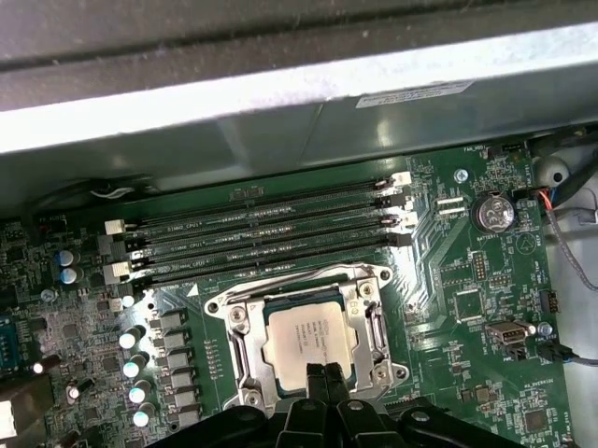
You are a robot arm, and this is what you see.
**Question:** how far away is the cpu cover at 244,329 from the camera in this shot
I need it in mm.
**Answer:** It's about 195mm away.

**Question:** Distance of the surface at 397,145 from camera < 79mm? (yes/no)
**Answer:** no

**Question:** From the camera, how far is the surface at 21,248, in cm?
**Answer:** Estimated at 18.9cm.

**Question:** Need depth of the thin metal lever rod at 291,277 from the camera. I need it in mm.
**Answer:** Close to 197mm.

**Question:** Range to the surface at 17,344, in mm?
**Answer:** Estimated at 189mm.

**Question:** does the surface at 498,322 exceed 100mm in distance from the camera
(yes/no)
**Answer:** yes

